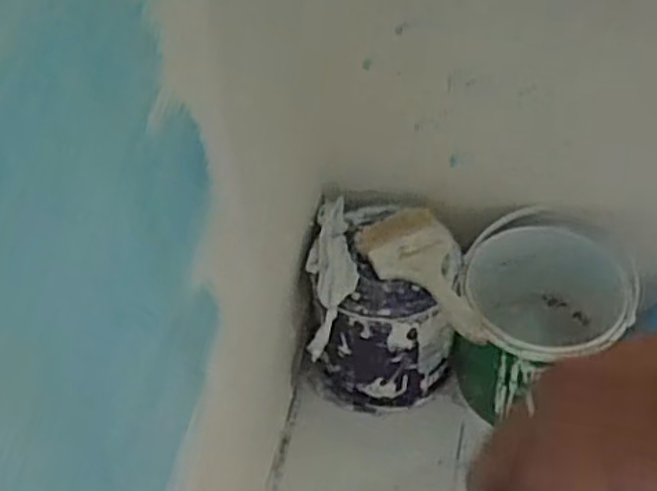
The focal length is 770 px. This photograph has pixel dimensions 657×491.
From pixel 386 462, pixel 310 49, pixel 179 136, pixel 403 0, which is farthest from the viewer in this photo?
pixel 386 462

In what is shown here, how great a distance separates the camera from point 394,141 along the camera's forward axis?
89.1cm

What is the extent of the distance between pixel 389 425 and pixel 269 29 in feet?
1.579

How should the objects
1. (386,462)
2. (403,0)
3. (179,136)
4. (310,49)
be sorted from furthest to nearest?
(386,462)
(310,49)
(403,0)
(179,136)

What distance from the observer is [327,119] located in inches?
35.08

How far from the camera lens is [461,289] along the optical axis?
0.845 meters

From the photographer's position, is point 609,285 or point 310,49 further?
point 609,285

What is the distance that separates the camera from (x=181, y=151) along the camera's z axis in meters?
0.497

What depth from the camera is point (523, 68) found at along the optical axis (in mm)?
756

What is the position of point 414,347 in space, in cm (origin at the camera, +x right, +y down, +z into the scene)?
(9.7, 11.6, 87.4)

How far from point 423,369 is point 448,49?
1.264 feet

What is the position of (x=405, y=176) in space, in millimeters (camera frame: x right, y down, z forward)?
(93, -83, 924)

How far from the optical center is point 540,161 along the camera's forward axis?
0.849m

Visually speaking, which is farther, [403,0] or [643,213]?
[643,213]

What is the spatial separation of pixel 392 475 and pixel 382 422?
7.1 centimetres

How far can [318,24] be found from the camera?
78.6 cm

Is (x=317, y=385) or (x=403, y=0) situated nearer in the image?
(x=403, y=0)

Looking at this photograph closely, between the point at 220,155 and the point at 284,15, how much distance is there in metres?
0.229

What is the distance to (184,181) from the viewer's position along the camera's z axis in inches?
20.07

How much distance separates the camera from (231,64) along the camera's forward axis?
0.864 metres

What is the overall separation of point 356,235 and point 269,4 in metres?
0.272

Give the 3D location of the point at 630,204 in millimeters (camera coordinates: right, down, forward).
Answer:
(338, -47, 867)

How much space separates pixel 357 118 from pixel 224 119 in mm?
165
